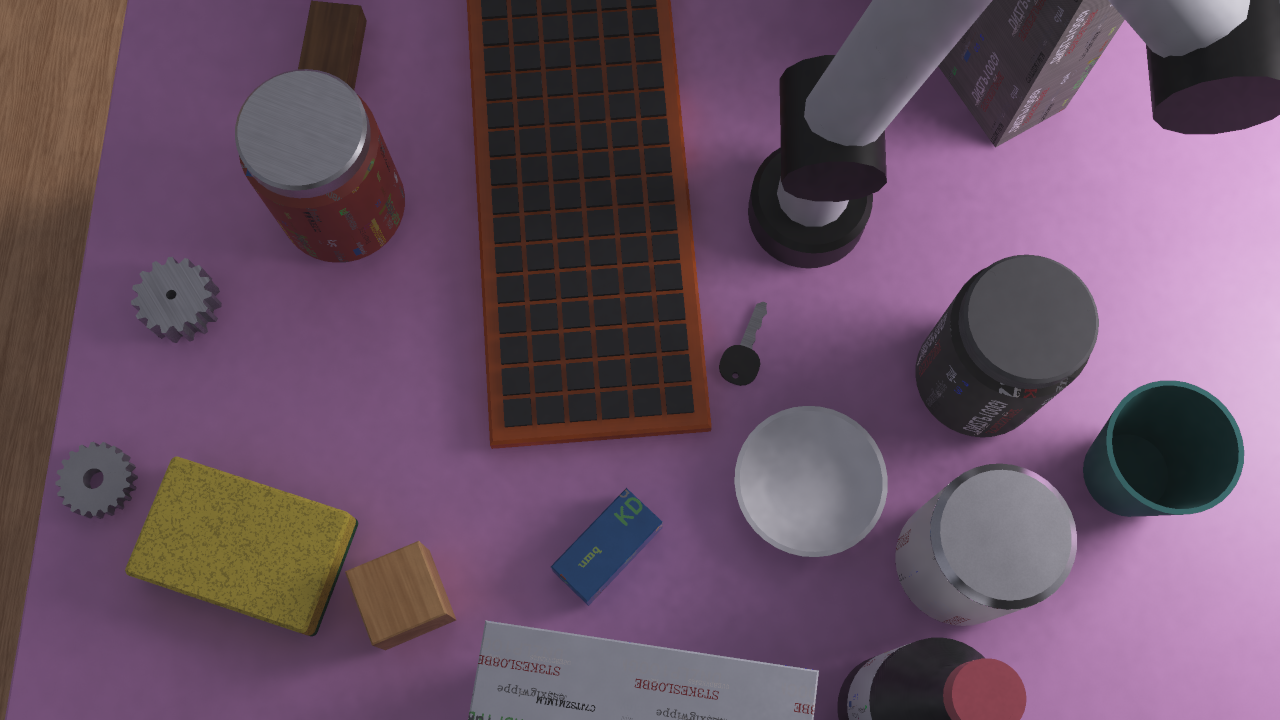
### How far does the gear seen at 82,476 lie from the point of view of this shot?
31.8 inches

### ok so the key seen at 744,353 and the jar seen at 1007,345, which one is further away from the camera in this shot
the key

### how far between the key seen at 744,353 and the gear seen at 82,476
15.5 inches

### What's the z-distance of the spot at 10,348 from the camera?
69.3 inches

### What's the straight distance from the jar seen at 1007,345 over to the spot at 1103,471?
4.3 inches

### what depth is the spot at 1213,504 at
29.0 inches

